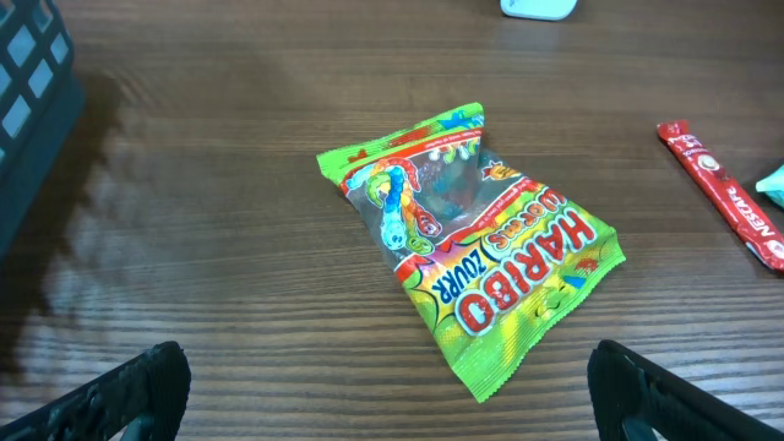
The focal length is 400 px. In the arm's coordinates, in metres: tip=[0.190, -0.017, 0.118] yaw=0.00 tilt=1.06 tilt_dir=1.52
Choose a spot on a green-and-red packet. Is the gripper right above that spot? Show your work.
Green-and-red packet: at (499, 252)
Where the gripper would land: (365, 431)
Gap right in the image ≈ 0.076 m
Gap up in the image ≈ 0.095 m
Image right, in the arm's axes = (cos(yaw), sin(yaw)) = (cos(0.00), sin(0.00)) = (1.000, 0.000)
Image up, in the arm's axes = (-sin(yaw), cos(yaw)) = (0.000, 1.000)
Move = gap right · image right + gap up · image up = 0.076 · (1.000, 0.000) + 0.095 · (0.000, 1.000) = (0.076, 0.095) m
New position = tip + move = (0.190, -0.017) + (0.076, 0.095) = (0.266, 0.078) m
Length of the move = √(0.076² + 0.095²) = 0.122 m
Lined up (within 0.02 m)? 0.122 ≥ 0.02, so no
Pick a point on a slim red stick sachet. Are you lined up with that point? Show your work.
Slim red stick sachet: at (747, 219)
Where the gripper would land: (365, 431)
Gap right in the image ≈ 0.290 m
Gap up in the image ≈ 0.150 m
Image right, in the arm's axes = (cos(yaw), sin(yaw)) = (cos(0.00), sin(0.00)) = (1.000, 0.000)
Image up, in the arm's axes = (-sin(yaw), cos(yaw)) = (0.000, 1.000)
Move = gap right · image right + gap up · image up = 0.290 · (1.000, 0.000) + 0.150 · (0.000, 1.000) = (0.290, 0.150) m
New position = tip + move = (0.190, -0.017) + (0.290, 0.150) = (0.480, 0.133) m
Length of the move = √(0.290² + 0.150²) = 0.326 m
Lined up (within 0.02 m)? 0.326 ≥ 0.02, so no
